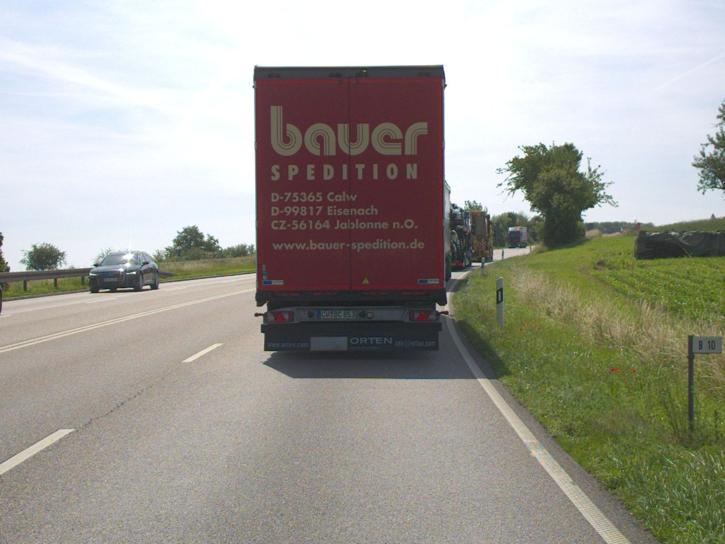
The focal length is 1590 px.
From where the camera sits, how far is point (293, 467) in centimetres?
1101

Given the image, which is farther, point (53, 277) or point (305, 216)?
point (53, 277)

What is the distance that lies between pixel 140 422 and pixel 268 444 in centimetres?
197

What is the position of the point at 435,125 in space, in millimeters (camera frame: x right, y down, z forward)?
(959, -1903, 20794)

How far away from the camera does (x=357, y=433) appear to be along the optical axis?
12.7 meters

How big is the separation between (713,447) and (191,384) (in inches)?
285

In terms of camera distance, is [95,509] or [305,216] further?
[305,216]

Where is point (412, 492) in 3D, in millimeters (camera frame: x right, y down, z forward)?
(311, 1360, 9864)

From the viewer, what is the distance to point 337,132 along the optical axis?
2081cm

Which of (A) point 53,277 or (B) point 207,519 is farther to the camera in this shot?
(A) point 53,277

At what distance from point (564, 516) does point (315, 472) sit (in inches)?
91.8

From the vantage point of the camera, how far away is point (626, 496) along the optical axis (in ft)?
32.2

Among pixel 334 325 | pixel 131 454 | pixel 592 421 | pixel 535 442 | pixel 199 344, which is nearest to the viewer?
pixel 131 454

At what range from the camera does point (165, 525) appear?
28.6 ft

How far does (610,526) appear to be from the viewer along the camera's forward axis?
876 centimetres

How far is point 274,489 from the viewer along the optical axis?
9947mm

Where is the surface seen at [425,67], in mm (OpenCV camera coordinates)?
(829, -2652, 20771)

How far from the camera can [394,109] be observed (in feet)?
68.2

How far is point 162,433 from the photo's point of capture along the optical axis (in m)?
13.1

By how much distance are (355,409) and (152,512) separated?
5917 mm

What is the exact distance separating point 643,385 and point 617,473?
6.38 meters

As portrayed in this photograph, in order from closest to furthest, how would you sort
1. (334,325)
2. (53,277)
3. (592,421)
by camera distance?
(592,421) < (334,325) < (53,277)

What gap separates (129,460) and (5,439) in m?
1.66
